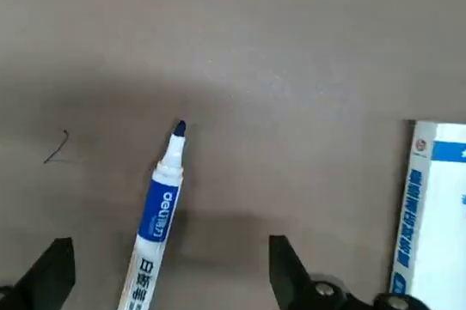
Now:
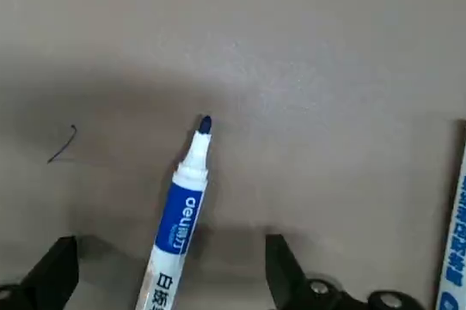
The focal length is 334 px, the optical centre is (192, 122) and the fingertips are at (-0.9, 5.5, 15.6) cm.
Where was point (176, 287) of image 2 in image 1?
[158, 270]
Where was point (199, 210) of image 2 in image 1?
[176, 203]
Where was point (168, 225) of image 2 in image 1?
[148, 216]
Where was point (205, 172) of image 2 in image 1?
[181, 169]
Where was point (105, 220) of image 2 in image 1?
[94, 213]
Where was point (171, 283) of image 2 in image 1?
[152, 268]
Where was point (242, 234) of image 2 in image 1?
[221, 219]
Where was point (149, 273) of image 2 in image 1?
[133, 258]
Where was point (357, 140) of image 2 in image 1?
[317, 138]
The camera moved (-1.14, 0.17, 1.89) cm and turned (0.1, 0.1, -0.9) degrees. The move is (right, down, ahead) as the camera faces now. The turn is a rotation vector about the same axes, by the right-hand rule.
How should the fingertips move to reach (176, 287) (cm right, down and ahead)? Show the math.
In image 1: (158, 270)
Lens distortion: small
With the camera's turn undone = (158, 270) rotated by (-0.1, -0.1, 0.9) degrees = (155, 270)
Parallax in x = 155 - 176 = -21 px
Pixels from centre = 155 - 192 = -37 px
Depth = (focal length * move right - pixels from centre * move ahead) / parallax = (334 * (-1.14) - (-37) * 1.89) / (-21) = (-380.76 - (-69.93)) / (-21) = -310.83 / (-21) = 14.8 cm
Right of the camera = (x - centre x) * depth / focal length = (176 - 192) * 14.8 / 334 = -0.7 cm
Down from the camera = (y - centre y) * depth / focal length = (287 - 122) * 14.8 / 334 = 7.3 cm
Offset = (right, down, depth) - fingertips = (-0.7, 7.3, 14.8) - (-0.9, 5.5, 15.6) = (0.2, 1.8, -0.8) cm
Is that point where the fingertips would close? no
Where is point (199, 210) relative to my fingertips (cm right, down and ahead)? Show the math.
In image 1: (176, 203)
Lens distortion: small
With the camera's turn undone = (176, 203) rotated by (-0.1, -0.1, 0.9) degrees = (174, 203)
Parallax in x = 174 - 199 = -25 px
Pixels from centre = 174 - 192 = -18 px
Depth = (focal length * move right - pixels from centre * move ahead) / parallax = (334 * (-1.14) - (-18) * 1.89) / (-25) = (-380.76 - (-34.02)) / (-25) = -346.74 / (-25) = 13.9 cm
Right of the camera = (x - centre x) * depth / focal length = (199 - 192) * 13.9 / 334 = 0.3 cm
Down from the camera = (y - centre y) * depth / focal length = (210 - 122) * 13.9 / 334 = 3.7 cm
Offset = (right, down, depth) - fingertips = (0.3, 3.7, 13.9) - (-0.9, 5.5, 15.6) = (1.2, -1.8, -1.7) cm
Is that point where the fingertips would close? no
